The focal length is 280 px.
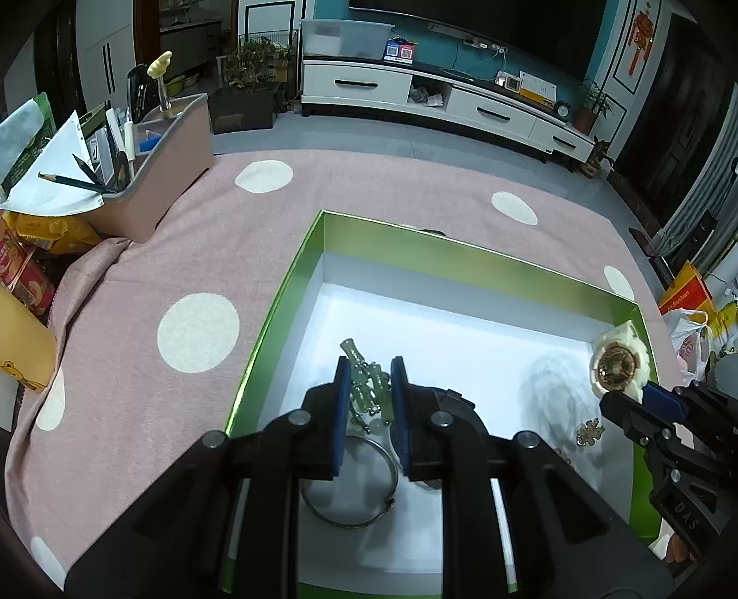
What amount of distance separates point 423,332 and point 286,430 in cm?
15.0

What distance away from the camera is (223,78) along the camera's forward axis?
1.168 meters

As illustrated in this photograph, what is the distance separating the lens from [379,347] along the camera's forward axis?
0.644 ft

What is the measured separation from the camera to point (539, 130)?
138.5 cm

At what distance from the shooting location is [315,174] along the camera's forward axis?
1.028 feet

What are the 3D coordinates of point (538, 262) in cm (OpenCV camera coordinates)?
(19.3, -3.3, 27.9)

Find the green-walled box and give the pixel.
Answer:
[295, 277]

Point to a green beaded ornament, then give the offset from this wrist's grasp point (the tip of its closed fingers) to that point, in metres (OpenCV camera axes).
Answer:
(369,392), offset (0.000, 0.012, -0.005)

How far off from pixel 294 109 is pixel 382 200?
161.9cm

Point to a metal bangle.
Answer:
(365, 515)

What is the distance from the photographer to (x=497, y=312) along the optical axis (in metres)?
0.210

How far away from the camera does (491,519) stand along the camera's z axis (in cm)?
4.0

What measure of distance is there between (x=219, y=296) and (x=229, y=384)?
7.4cm

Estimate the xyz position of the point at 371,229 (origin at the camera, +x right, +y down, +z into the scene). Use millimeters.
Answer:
(2, -38, 169)

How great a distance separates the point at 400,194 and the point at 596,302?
232 millimetres

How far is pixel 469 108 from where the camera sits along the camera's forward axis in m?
1.343

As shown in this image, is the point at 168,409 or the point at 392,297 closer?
the point at 168,409

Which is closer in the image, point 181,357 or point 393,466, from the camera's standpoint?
point 393,466

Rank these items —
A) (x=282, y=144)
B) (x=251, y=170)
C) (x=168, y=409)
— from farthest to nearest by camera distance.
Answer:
1. (x=282, y=144)
2. (x=251, y=170)
3. (x=168, y=409)

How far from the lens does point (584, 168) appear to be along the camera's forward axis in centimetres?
164.5
